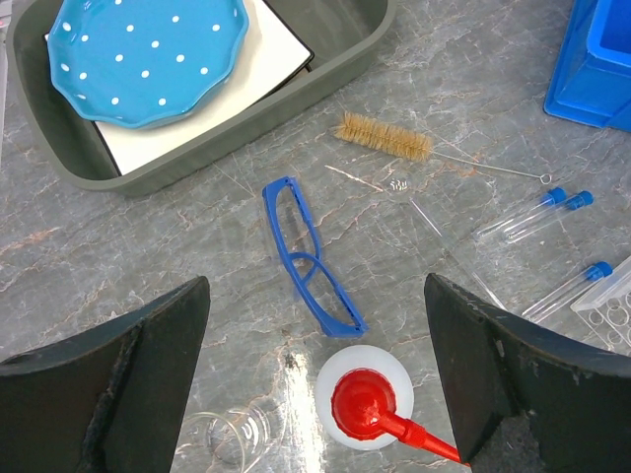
Give the distance from the end effector fingertips to the blue bin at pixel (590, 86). In m, please. Just the number.
0.319
Give the distance from the end effector fingertips to the tan brush at pixel (404, 143). In m, please. Just the number.
0.247
